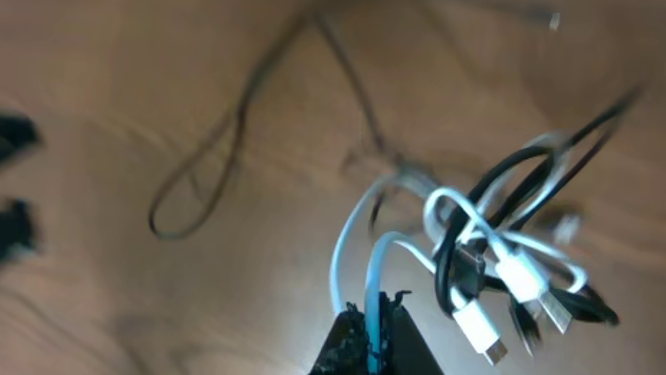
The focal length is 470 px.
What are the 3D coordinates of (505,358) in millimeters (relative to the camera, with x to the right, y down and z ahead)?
(147, 145, 390)

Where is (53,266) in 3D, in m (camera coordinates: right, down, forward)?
(-0.346, 0.098, 0.598)

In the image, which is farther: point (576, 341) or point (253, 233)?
point (253, 233)

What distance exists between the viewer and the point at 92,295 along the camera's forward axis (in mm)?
570

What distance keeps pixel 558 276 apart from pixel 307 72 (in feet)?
0.99

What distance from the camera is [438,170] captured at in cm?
42.1

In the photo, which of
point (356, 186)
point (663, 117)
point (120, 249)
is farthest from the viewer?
point (120, 249)

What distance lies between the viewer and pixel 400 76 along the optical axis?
0.44 meters

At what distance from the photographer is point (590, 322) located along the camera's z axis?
0.37m

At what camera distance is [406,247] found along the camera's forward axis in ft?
1.41

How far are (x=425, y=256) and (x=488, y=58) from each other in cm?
18.7

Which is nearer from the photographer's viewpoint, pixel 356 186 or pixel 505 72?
pixel 505 72

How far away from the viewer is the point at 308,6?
480 mm

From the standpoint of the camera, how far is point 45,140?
24.25 inches

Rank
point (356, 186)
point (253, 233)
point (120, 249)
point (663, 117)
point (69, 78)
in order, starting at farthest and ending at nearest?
point (69, 78) > point (120, 249) > point (253, 233) > point (356, 186) > point (663, 117)

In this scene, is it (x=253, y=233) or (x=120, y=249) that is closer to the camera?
(x=253, y=233)

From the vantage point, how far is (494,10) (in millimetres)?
408

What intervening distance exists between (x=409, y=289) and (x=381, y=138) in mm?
143

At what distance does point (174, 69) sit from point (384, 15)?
0.827 feet

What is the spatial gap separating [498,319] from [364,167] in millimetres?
181

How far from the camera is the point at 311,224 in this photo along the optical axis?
466 mm

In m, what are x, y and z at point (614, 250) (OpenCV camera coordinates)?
(0.227, 0.051, 0.362)

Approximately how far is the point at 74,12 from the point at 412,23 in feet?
1.47
